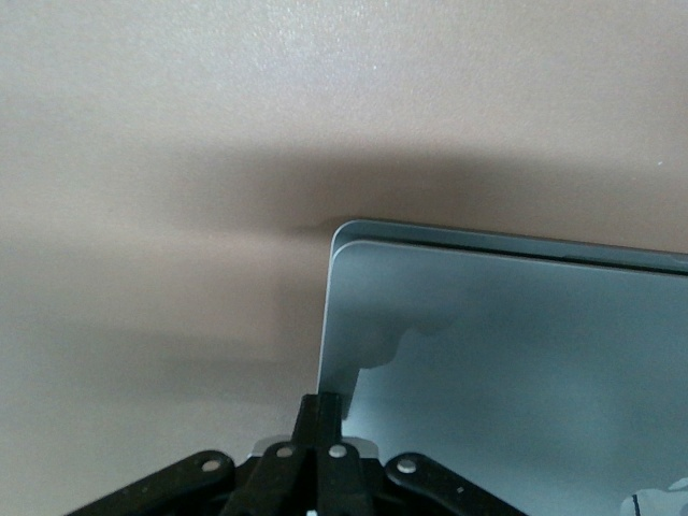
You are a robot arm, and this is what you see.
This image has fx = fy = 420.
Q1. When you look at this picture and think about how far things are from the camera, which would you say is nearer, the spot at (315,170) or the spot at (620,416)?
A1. spot at (315,170)

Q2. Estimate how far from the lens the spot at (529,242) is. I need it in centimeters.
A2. 15

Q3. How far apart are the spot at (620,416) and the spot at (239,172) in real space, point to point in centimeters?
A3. 18

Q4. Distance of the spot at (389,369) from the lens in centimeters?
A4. 16

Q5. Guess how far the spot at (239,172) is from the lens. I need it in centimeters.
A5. 15

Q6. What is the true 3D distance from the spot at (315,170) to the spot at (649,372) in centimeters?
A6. 15

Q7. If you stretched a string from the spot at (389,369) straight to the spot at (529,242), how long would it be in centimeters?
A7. 7

